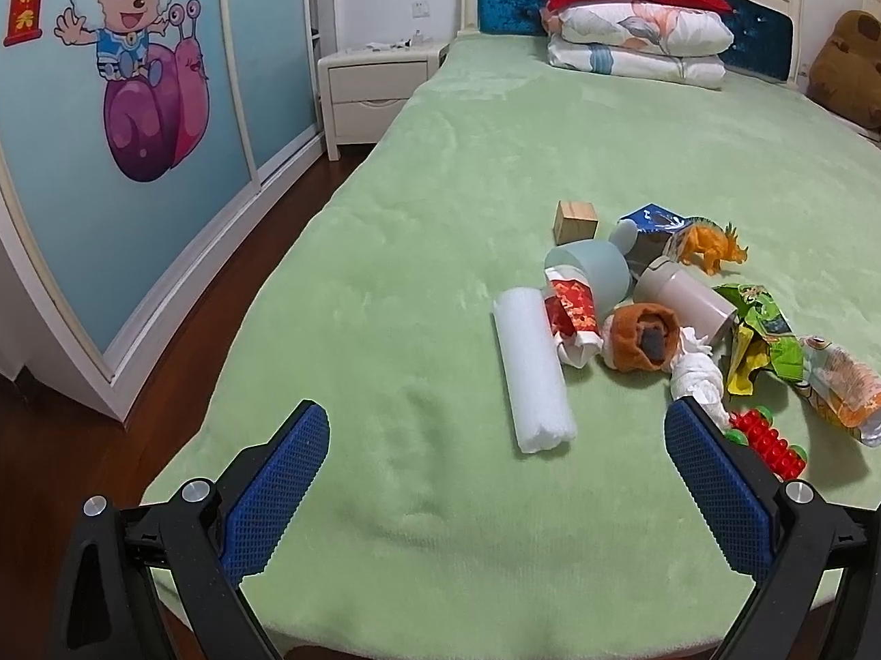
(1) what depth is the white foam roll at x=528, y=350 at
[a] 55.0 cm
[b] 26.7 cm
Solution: b
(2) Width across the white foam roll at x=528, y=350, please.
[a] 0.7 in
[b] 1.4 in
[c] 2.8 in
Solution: b
